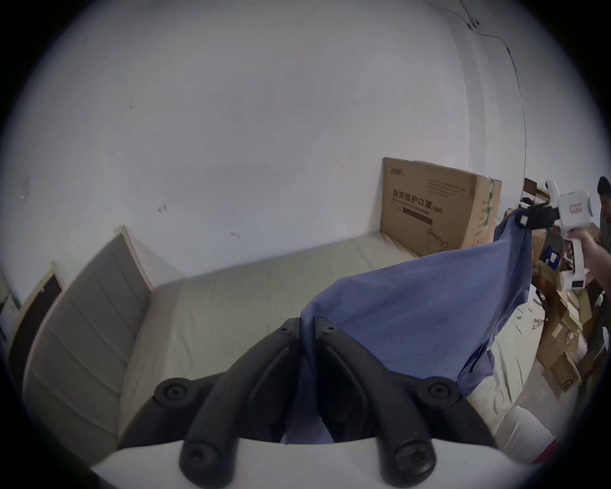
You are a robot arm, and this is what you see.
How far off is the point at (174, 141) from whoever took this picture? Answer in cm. The depth is 57.2cm.
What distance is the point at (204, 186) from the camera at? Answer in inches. Maybe 28.2in.
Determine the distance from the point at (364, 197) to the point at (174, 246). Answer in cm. My estimate is 111.2cm.
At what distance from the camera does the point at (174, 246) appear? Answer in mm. Roughly 767mm from the viewpoint.
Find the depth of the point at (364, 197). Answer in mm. It's about 1052mm away.
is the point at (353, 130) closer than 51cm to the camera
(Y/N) N.
